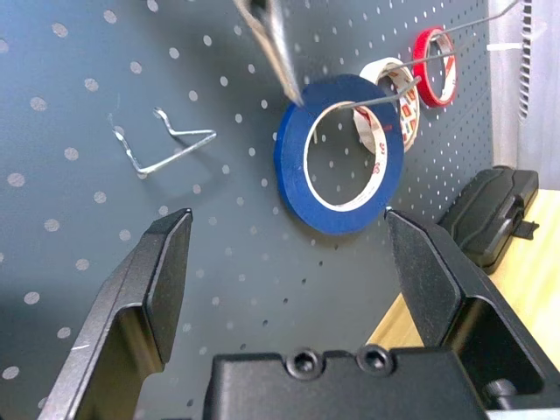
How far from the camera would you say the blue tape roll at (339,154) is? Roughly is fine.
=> Approx. 31 centimeters
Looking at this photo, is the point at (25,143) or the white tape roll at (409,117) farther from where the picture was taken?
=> The white tape roll at (409,117)
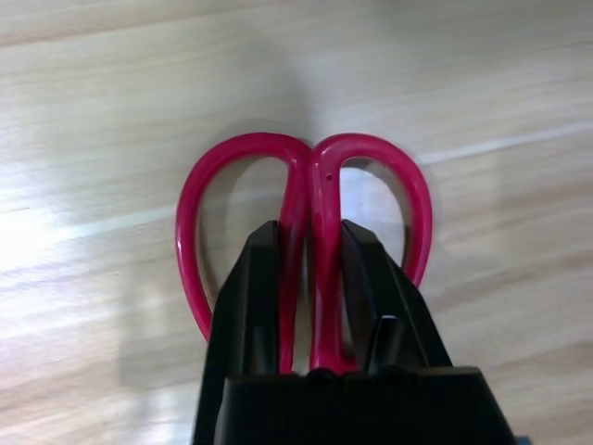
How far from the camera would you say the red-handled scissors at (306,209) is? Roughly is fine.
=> Approx. 12 centimeters
